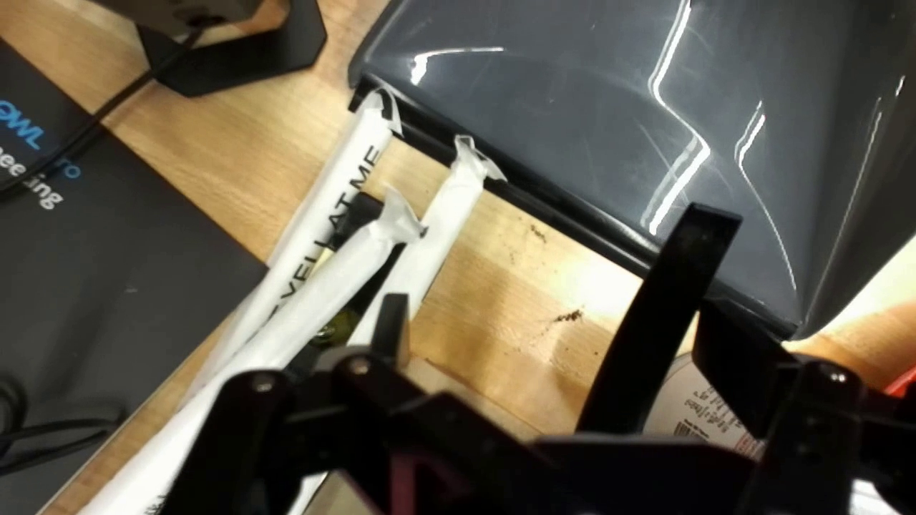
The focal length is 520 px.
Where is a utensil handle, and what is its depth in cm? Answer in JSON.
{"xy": [658, 321], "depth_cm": 15.0}
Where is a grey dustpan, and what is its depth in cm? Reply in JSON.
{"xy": [607, 109], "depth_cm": 21.7}
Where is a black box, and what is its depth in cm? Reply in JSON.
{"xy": [86, 287], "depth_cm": 18.5}
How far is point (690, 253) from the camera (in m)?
0.14
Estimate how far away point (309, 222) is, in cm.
19.5
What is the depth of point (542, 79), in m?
0.21
